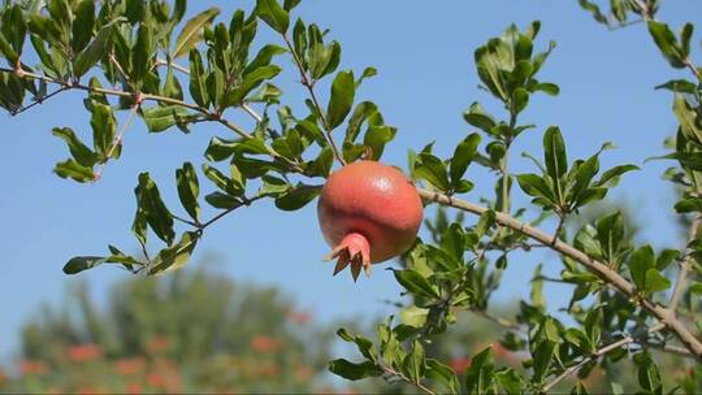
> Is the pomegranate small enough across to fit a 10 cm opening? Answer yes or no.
Yes.
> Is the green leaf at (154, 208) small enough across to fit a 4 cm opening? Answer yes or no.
Yes.
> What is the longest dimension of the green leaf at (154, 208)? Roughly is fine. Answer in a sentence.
I'd put the green leaf at (154, 208) at 6 cm.
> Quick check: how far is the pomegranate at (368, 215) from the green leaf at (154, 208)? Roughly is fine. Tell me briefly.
Straight line: 21 cm.
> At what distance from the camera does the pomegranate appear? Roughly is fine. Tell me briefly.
Estimated at 107 cm.
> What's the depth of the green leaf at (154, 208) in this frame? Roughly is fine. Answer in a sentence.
I'd estimate 118 cm.
